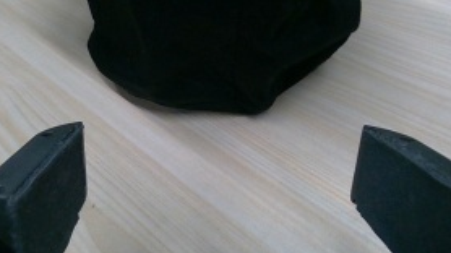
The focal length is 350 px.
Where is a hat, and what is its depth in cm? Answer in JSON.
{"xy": [214, 10], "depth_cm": 15.2}
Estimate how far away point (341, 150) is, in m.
0.18
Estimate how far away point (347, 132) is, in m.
0.18
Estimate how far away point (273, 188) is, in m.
0.16
